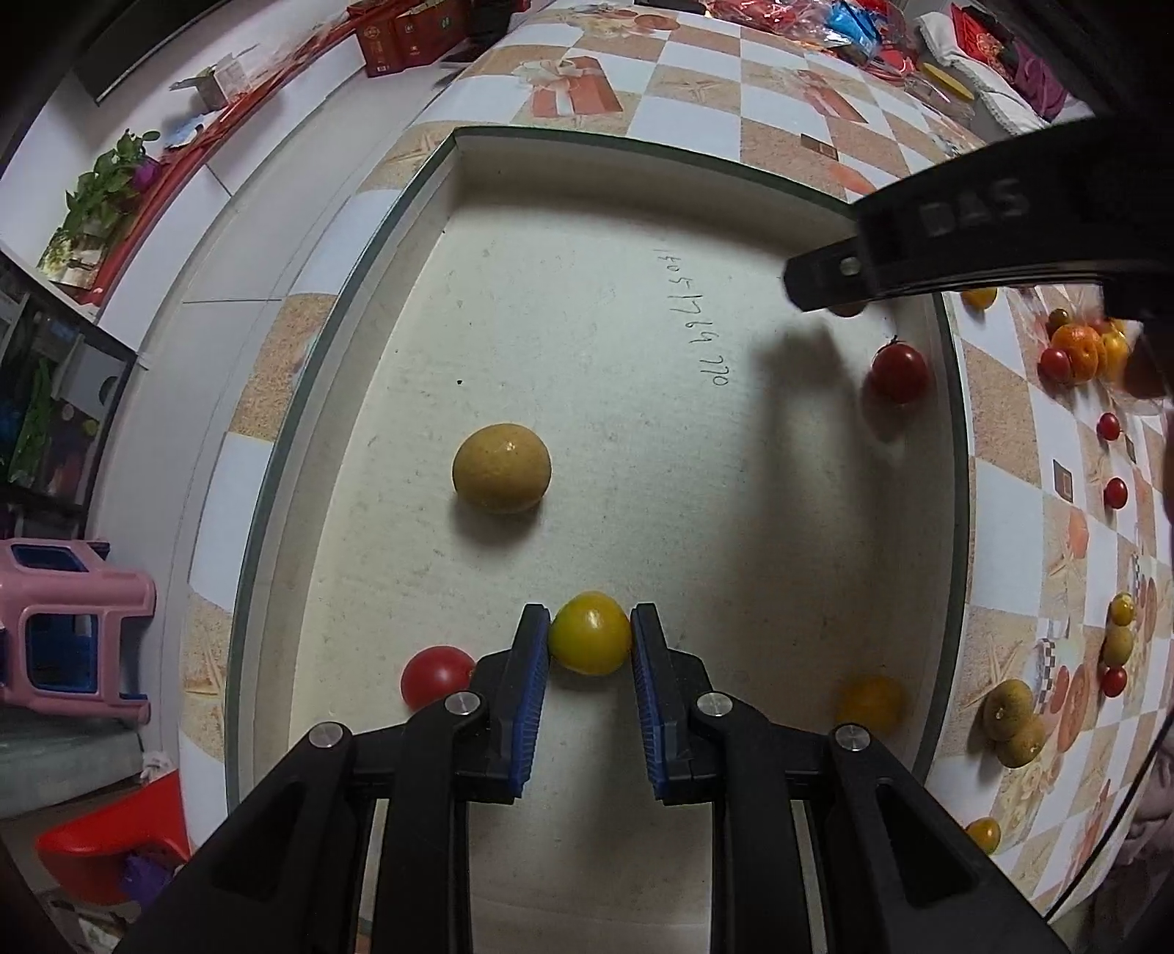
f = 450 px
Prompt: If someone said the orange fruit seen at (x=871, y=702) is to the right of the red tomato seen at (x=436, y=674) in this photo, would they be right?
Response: yes

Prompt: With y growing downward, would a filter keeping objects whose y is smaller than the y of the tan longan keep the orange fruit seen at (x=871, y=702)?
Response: no

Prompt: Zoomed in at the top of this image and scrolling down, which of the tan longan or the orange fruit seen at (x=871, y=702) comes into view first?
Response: the tan longan

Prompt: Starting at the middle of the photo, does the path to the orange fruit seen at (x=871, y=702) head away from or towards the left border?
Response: away from

